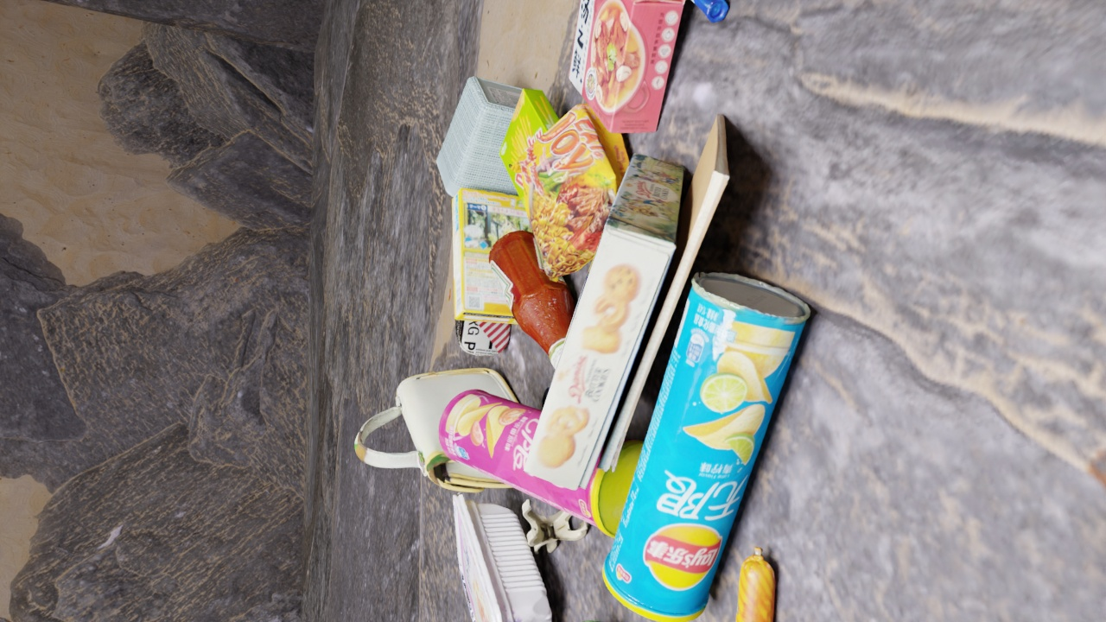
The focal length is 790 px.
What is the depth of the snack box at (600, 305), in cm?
55.1
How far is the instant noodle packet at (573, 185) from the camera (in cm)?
67.3
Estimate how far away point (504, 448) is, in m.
0.606
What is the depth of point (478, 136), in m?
0.832
